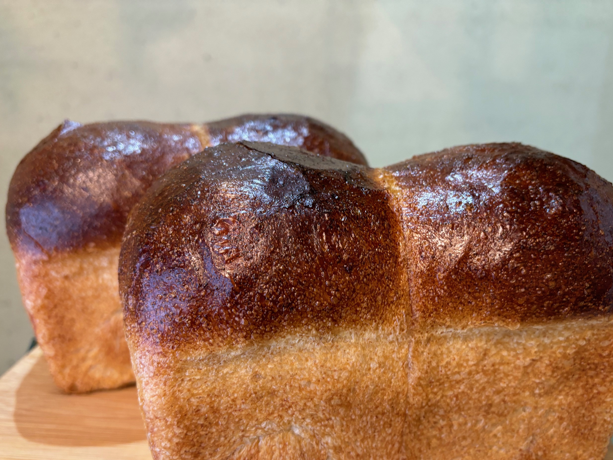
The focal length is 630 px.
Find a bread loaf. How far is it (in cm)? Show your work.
Location: (95, 217)
Opposite edges: (29, 314), (242, 115)
Size in the image = sqrt((242 - 29)^2 + (314 - 115)^2) = 291 px
Real size: about 14.5 cm
Distance from the camera = focal length * real size / size in the image = 630 * 14.5 / 291 = 31.4 cm
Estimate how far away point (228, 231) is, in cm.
22.3
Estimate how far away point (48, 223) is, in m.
0.299
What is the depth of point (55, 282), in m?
0.309
